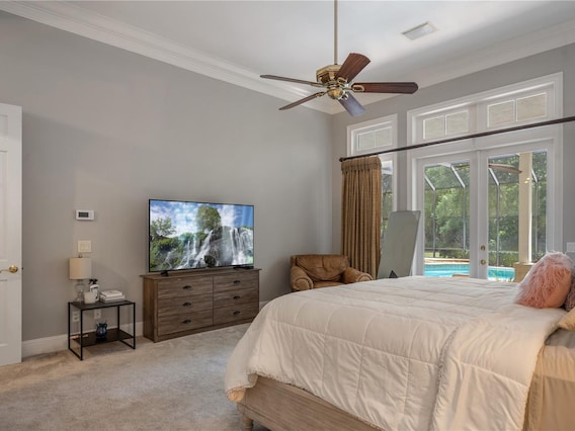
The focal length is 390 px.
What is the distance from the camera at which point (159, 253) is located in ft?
14.1

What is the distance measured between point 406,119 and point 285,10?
8.04 ft

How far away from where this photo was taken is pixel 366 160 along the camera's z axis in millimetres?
5797

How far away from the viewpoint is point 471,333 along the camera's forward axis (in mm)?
1569

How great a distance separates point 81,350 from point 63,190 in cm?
155

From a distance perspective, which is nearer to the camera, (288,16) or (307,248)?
(288,16)

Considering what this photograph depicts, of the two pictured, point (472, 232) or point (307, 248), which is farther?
point (307, 248)

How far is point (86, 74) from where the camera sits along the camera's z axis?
4.08m

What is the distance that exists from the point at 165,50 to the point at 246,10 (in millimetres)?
1255

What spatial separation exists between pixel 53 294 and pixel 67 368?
83cm

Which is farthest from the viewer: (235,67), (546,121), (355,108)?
(235,67)

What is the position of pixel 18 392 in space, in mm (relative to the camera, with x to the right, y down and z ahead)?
(-1954, 1284, 2874)

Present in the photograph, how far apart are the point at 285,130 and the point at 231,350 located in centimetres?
336

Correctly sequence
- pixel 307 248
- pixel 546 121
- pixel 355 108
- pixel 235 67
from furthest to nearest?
pixel 307 248 > pixel 235 67 > pixel 546 121 > pixel 355 108

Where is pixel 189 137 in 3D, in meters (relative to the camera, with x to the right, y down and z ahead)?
(-1.20, -0.97, 4.85)

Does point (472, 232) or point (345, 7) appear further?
point (472, 232)

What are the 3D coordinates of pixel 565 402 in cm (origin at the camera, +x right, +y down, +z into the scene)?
(94, 63, 131)

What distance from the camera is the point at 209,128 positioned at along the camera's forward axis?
5.03 m

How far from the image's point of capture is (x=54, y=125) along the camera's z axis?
153 inches

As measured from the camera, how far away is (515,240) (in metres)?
4.47

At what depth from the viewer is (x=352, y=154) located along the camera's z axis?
6255 millimetres

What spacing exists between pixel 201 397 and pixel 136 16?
3.64 m

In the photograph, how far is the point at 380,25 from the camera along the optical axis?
13.4 ft
